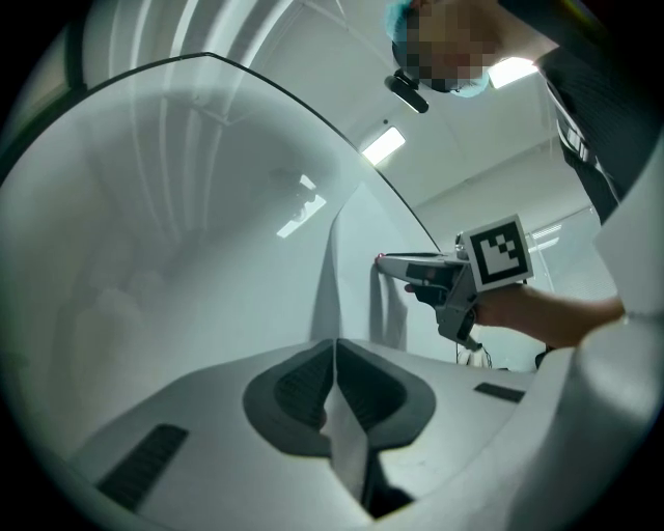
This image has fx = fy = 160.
The spot at (367, 186): less than 20cm from camera? nope
How far away from the viewer does the spot at (460, 261) sit? Answer in centimeters. about 14.7cm
Which one is less deep in the scene, the spot at (286, 190) or the spot at (425, 184)? the spot at (286, 190)
How far from the camera would you say the spot at (280, 149) is? Answer in centimeters. about 18.2cm
Quick sanity check: the spot at (475, 300) more than 30cm out from the camera? nope
Along the viewing direction, how far away is the spot at (256, 353)? Answer in centimeters. about 10.3cm
Could you work out the distance between the spot at (286, 190) and the spot at (367, 186)? Answer in centimeters. about 22.8cm
